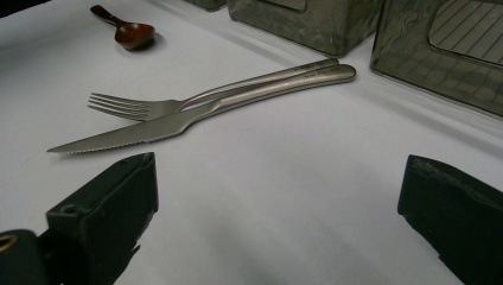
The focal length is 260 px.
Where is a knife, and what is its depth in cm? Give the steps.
Pixel: (169, 126)
Edge pixels: (76, 152), (354, 70)
Apparent size = √((354 − 76)² + (152 − 70)²) = 290 px
Actual size ≈ 20.8 cm
Depth = focal length × actual size ÷ apparent size = 260 × 20.8 ÷ 290 = 18.6 cm
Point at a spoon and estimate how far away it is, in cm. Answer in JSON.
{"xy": [135, 33], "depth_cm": 26.9}
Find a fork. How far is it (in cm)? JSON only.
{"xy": [137, 109], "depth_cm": 20.2}
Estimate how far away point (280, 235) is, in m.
0.13
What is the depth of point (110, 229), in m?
0.07
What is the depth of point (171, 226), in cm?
13.8
